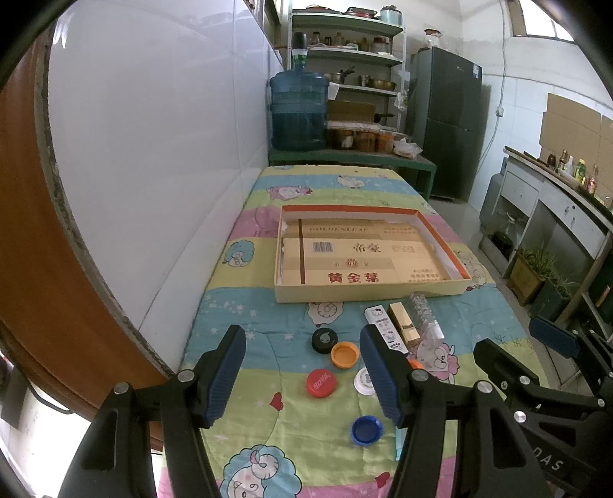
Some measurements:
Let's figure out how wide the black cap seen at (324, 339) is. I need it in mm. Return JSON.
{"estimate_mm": 29}

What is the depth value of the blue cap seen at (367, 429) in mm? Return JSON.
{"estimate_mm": 178}

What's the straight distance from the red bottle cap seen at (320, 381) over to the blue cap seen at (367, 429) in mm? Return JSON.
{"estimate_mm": 69}

